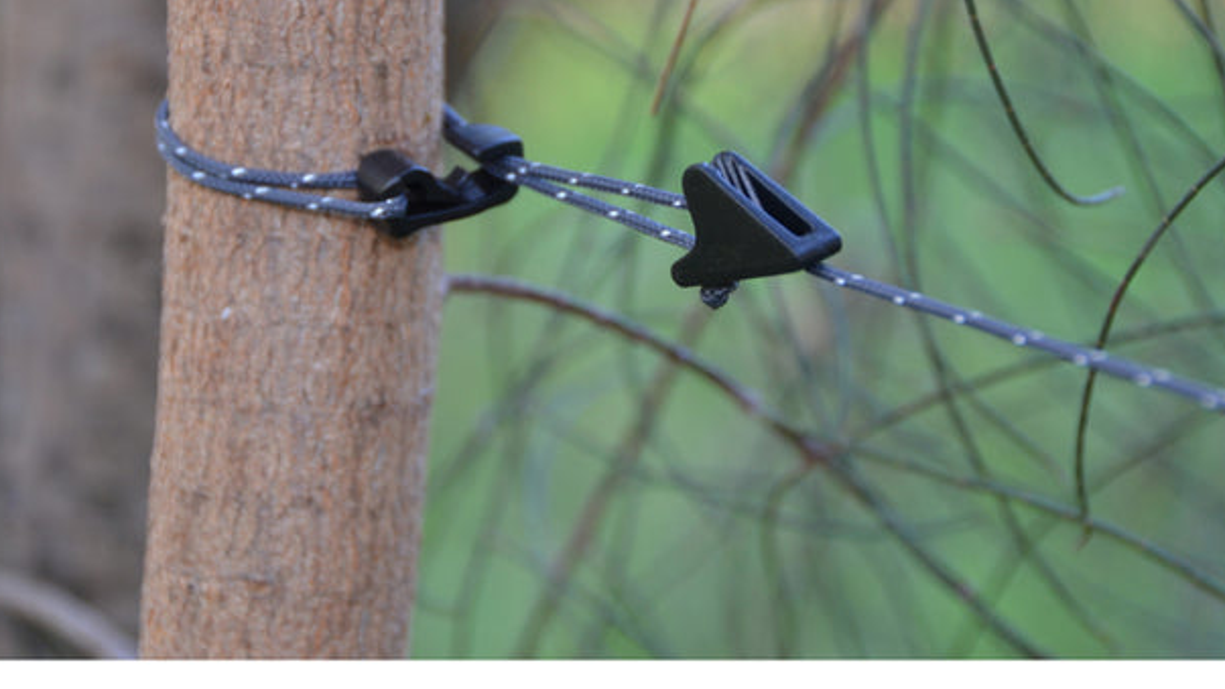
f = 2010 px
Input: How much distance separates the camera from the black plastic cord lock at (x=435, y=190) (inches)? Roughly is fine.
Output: ~16 inches
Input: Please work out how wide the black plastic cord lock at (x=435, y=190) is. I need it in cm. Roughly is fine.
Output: ~2 centimeters
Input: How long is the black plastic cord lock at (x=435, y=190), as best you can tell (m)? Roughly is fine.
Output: ~0.03 meters
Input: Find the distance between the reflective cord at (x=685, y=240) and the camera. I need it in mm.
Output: ~373 millimeters
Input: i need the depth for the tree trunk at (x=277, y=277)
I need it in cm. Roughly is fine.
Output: ~40 centimeters
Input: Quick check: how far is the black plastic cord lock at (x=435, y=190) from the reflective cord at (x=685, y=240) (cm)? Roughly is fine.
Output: ~6 centimeters
